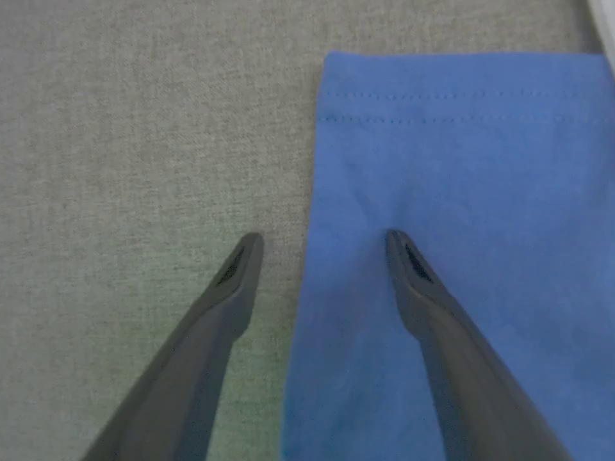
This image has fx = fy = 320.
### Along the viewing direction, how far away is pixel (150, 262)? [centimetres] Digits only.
13.1

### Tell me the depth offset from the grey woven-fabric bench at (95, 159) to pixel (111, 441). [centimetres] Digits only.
-7.8

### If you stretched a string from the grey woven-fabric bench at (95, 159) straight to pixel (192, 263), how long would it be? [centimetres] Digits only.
6.1

